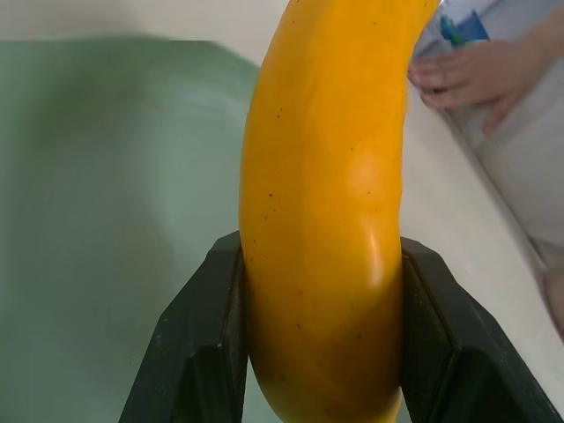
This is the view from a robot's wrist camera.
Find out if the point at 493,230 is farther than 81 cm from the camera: no
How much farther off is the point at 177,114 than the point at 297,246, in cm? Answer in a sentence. The depth of the point at 177,114 exceeds that of the point at 297,246 by 8.7 cm.
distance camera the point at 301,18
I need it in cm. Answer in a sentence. From the viewpoint of this photo, the point at 301,18 is 7.6 cm away.
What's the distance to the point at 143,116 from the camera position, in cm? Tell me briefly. The point at 143,116 sits 14.1 cm from the camera.
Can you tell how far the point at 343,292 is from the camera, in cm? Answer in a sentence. The camera sees the point at 343,292 at a depth of 6.6 cm.
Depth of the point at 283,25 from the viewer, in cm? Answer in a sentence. The distance between the camera and the point at 283,25 comes out to 8.0 cm.
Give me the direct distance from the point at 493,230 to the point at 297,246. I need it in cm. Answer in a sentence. The distance separating the point at 493,230 and the point at 297,246 is roughly 42.8 cm.
